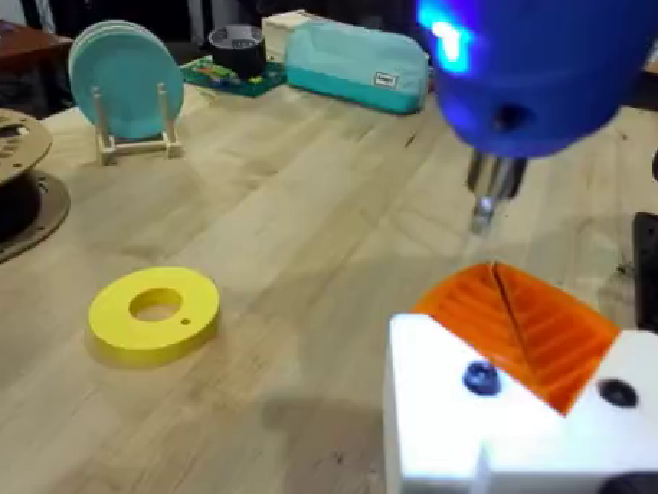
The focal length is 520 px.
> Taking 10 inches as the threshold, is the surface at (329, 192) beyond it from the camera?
Yes.
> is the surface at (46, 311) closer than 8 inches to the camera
No.
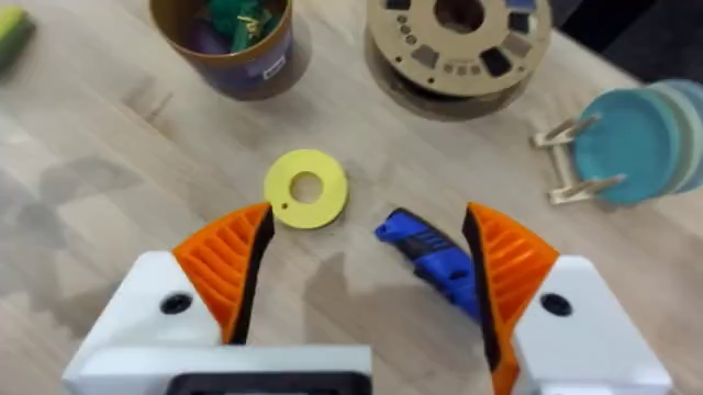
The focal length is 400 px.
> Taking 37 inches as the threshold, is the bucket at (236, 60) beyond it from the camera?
No.
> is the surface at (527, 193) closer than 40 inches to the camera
Yes.
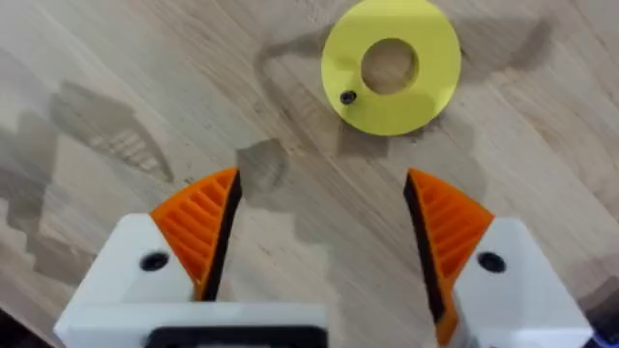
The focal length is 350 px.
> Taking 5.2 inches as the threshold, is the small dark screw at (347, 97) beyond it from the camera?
Yes.
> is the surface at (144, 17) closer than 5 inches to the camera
No.
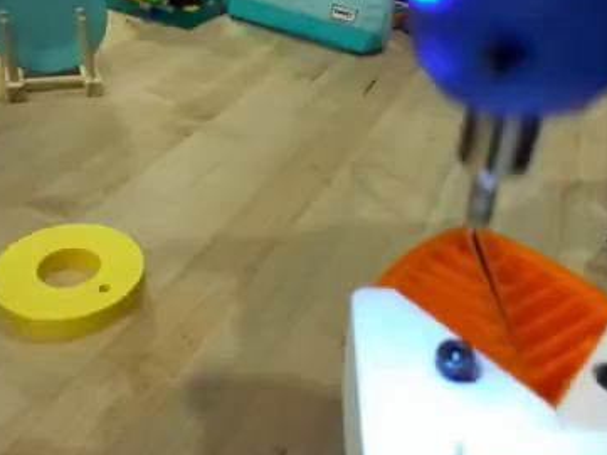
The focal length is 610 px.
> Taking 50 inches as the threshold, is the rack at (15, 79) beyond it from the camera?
No.
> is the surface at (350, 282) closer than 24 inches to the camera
Yes.
